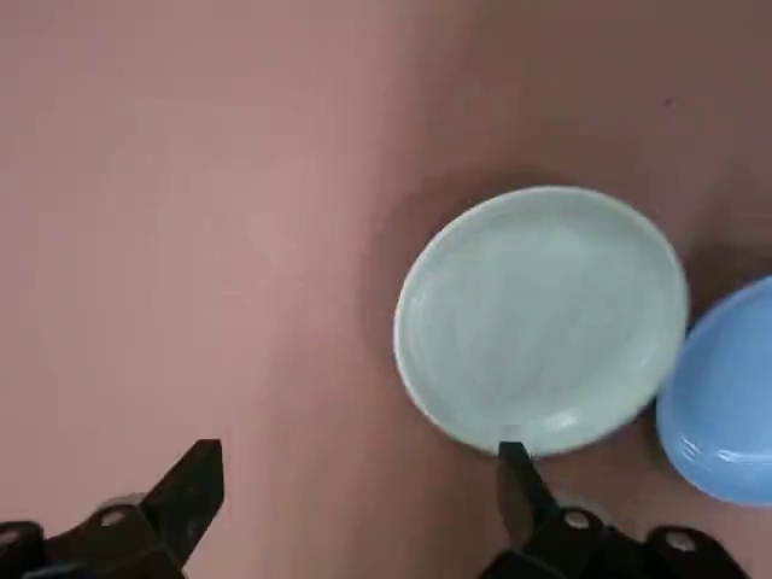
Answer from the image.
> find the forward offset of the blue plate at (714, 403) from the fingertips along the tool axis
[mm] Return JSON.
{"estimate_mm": 204}
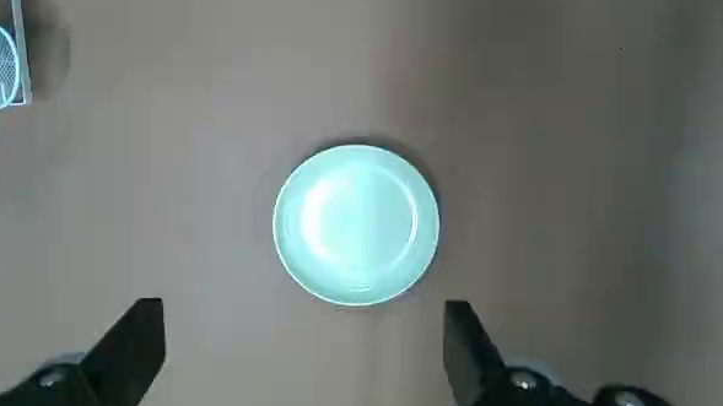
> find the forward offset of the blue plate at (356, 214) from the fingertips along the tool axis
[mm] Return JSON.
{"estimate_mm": 434}
